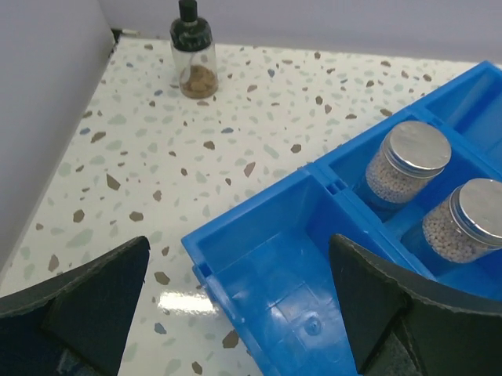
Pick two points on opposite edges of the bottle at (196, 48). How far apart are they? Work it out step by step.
Physical span ≈ 6.2 cm
Endpoints: (172, 52), (214, 46)
Span in the image = √((214 - 172)² + (52 - 46)²) = 42 px
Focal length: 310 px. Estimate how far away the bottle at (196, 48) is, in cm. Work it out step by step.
Depth = focal length · physical span / span in the image = 310 · 6.2 / 42 = 45.8 cm
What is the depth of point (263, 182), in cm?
43.1
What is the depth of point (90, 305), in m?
0.096
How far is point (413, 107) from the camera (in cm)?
35.7
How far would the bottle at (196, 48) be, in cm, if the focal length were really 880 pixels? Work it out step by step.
Depth = focal length · physical span / span in the image = 880 · 6.2 / 42 = 129.9 cm
